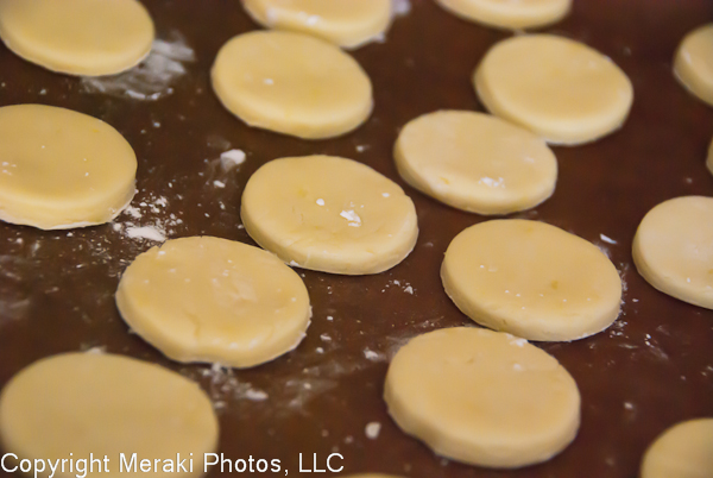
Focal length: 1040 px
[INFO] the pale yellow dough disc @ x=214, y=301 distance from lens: 31.8 cm
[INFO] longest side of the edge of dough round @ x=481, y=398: 5.9 cm
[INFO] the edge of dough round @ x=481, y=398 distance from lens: 30.8 cm
